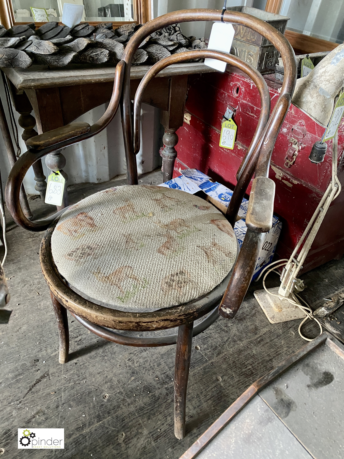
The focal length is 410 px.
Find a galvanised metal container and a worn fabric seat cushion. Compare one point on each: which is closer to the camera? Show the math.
Galvanised metal container: pixel (256, 41), depth ≈ 121.2 cm
Worn fabric seat cushion: pixel (143, 247), depth ≈ 80.4 cm
Depths: 80.4 < 121.2
Closer to the camera: worn fabric seat cushion
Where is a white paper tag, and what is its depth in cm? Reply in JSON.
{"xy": [220, 43], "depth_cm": 91.5}
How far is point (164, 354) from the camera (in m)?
1.104
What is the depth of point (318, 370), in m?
1.034
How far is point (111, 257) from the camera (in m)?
0.780
